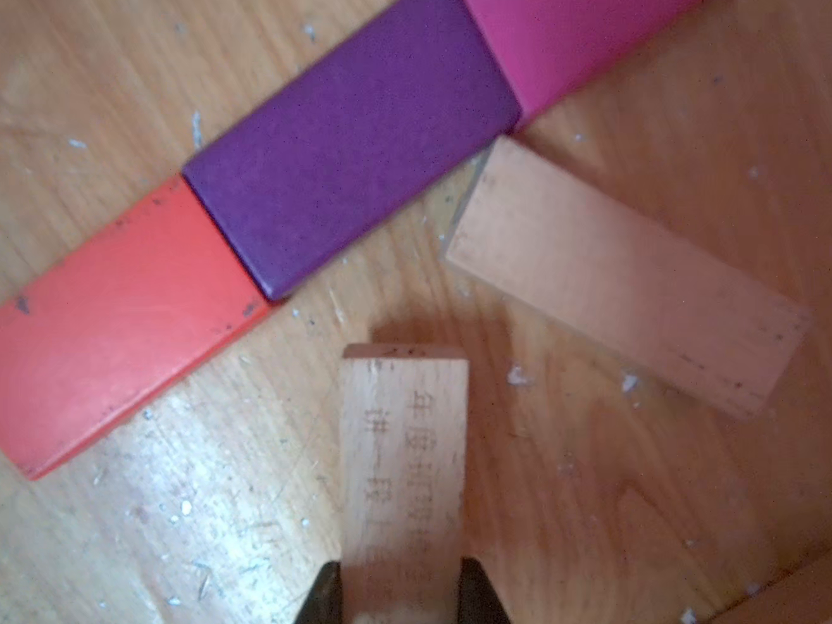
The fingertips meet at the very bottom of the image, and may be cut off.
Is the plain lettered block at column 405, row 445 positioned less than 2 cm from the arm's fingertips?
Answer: no
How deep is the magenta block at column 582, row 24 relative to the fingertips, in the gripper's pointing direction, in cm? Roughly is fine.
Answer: 3 cm
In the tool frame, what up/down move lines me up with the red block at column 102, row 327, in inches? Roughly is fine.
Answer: up: 2 in
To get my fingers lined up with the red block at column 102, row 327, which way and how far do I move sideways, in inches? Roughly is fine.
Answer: left: 2 in
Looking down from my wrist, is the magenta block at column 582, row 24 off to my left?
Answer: no
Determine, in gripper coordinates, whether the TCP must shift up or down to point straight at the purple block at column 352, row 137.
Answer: up
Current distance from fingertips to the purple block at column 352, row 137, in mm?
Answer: 89 mm
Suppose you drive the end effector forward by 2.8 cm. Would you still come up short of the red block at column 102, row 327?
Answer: no
